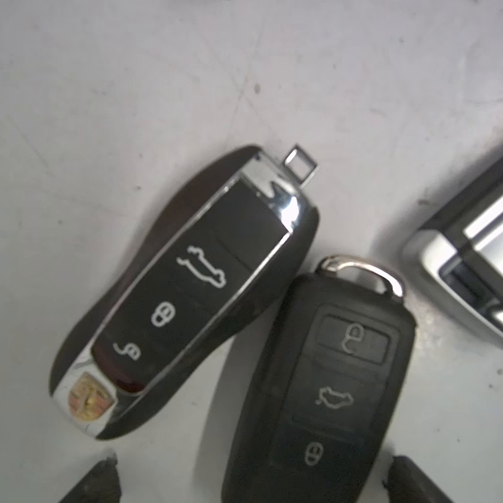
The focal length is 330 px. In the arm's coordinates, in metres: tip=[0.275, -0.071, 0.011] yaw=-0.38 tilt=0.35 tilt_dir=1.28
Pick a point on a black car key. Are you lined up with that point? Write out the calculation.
Black car key: pixel (335, 358)
Going straight down, the gripper lands at: (244, 469)
Gap right in the image ≈ 0.021 m
Gap up in the image ≈ 0.036 m
Image right, in the arm's axes = (cos(yaw), sin(yaw)) = (cos(-0.38), sin(-0.38)) = (0.929, -0.371)
Image up, in the arm's axes = (-sin(yaw), cos(yaw)) = (0.371, 0.929)
Move = gap right * image right + gap up * image up = 0.021 * (0.929, -0.371) + 0.036 * (0.371, 0.929) = (0.033, 0.026) m
Goal = tip + move = (0.275, -0.071) + (0.033, 0.026) = (0.308, -0.045) m
Length of the move = sqrt(0.033^2 + 0.026^2) = 0.042 m
Lined up (within 0.02 m)? 0.042 >= 0.02, so no
